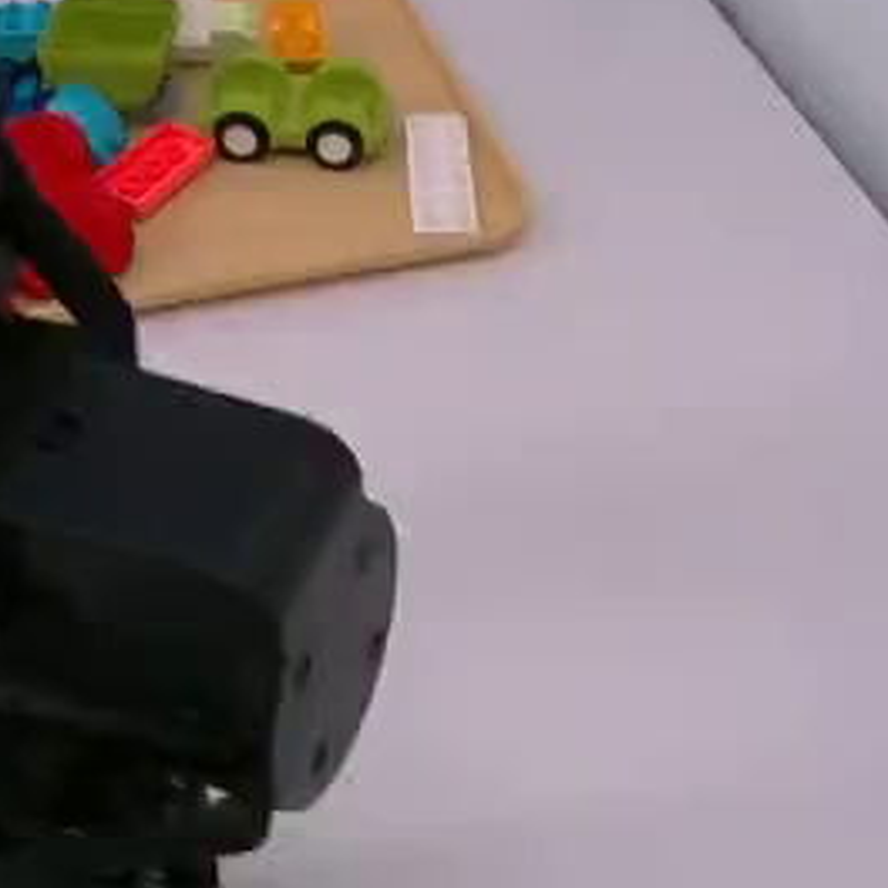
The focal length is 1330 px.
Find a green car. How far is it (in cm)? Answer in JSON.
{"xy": [331, 112], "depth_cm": 65.9}
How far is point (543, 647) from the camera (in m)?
0.49
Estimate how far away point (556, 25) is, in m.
0.77
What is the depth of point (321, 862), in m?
0.44
